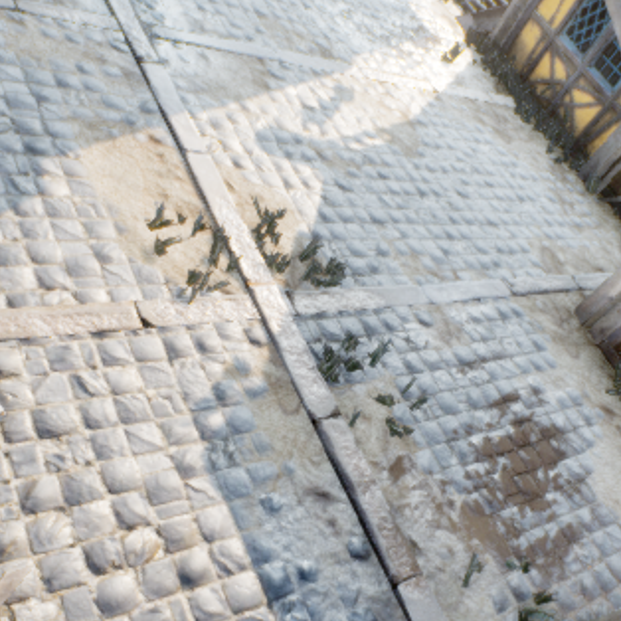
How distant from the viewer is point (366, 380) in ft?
18.7

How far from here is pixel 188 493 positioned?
429 cm

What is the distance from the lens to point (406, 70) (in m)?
10.6

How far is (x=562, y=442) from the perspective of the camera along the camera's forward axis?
6266mm

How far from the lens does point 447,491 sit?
5.22 m

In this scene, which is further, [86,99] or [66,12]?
[66,12]

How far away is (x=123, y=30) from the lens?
7675mm

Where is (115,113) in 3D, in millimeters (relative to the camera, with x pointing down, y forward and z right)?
(-1882, 6723, -1900)

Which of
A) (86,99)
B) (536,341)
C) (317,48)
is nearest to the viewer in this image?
(86,99)

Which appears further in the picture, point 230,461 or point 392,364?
point 392,364

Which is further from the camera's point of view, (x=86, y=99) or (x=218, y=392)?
(x=86, y=99)

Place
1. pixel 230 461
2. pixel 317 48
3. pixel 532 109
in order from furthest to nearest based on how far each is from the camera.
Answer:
pixel 532 109 → pixel 317 48 → pixel 230 461

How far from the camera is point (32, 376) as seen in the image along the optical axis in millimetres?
4434

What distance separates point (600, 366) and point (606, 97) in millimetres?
5459

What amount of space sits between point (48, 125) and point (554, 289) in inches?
238

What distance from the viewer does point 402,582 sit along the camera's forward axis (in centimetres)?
440

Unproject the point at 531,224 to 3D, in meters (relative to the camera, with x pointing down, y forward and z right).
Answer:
(-1.16, 9.04, 3.14)

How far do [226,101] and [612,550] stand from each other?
633 centimetres

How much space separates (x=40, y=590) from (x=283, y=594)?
1.50m

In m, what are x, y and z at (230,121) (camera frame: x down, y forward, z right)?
(-2.04, 7.50, -0.87)

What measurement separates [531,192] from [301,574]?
7.38 metres

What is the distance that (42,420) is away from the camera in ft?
13.9

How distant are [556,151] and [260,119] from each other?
5.94 metres
